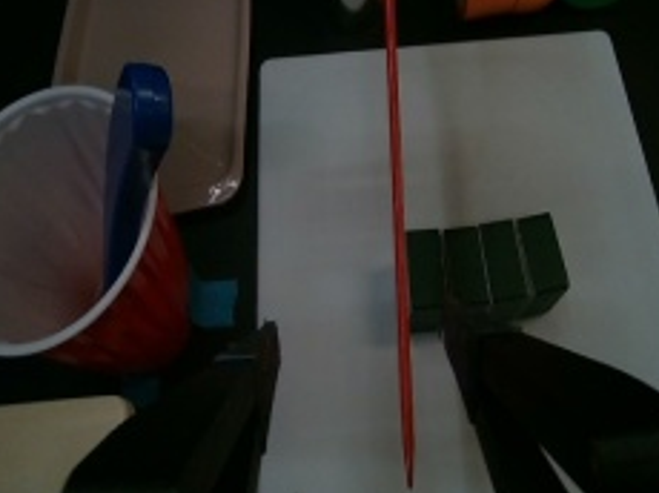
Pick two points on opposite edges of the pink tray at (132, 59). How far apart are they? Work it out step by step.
Physical span ≈ 14.7 cm
Edges: (58, 57), (247, 63)
Span in the image = √((247 - 58)² + (63 - 57)²) = 189 px
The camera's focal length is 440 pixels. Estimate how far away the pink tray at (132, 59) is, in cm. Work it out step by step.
Distance = focal length × physical span / span in the image = 440 × 14.7 / 189 = 34.2 cm
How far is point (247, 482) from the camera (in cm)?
11.2
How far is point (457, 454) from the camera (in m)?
0.255
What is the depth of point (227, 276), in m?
0.296
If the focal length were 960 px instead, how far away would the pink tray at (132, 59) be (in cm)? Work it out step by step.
Distance = focal length × physical span / span in the image = 960 × 14.7 / 189 = 74.7 cm
